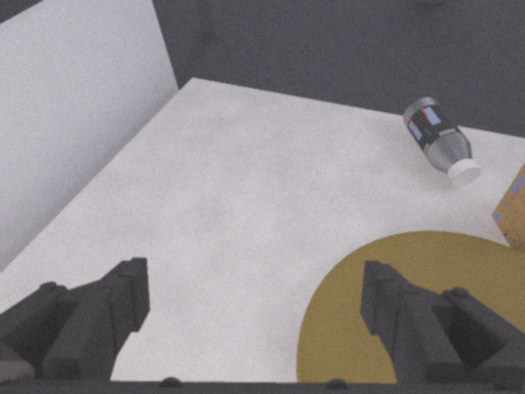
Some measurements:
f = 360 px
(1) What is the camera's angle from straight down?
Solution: 41°
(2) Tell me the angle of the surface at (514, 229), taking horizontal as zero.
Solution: 90°
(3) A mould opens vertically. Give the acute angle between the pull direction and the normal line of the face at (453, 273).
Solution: 22°
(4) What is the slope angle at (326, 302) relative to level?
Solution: 27°
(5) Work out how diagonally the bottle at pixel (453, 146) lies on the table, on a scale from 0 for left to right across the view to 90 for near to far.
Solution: 81°
